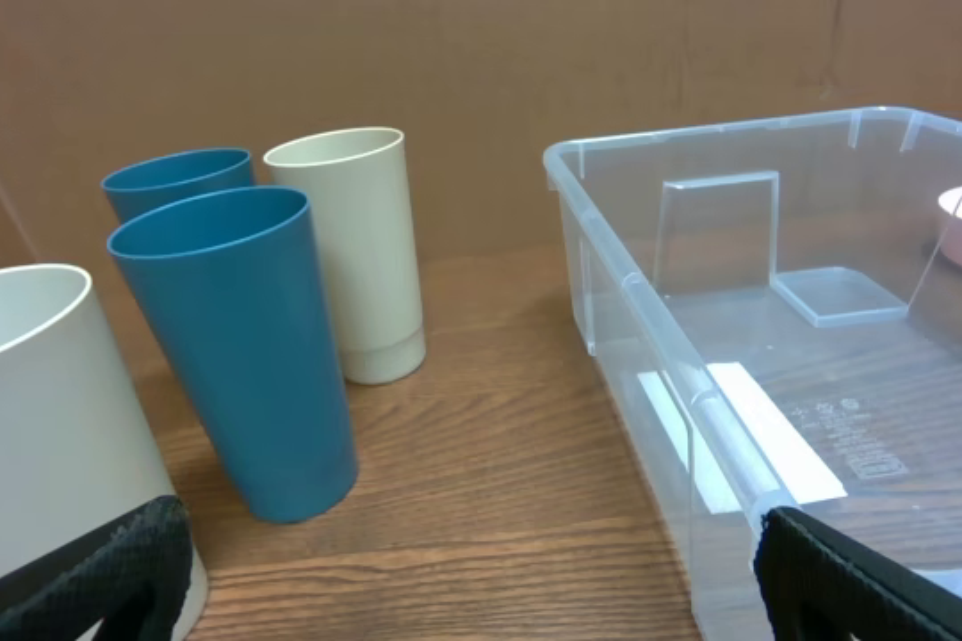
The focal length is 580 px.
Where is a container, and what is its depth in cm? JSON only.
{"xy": [823, 364], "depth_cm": 38.4}
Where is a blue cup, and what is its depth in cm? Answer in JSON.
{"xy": [218, 259], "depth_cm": 23.2}
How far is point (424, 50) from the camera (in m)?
0.52
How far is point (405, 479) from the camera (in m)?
0.34
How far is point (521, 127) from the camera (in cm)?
56.2
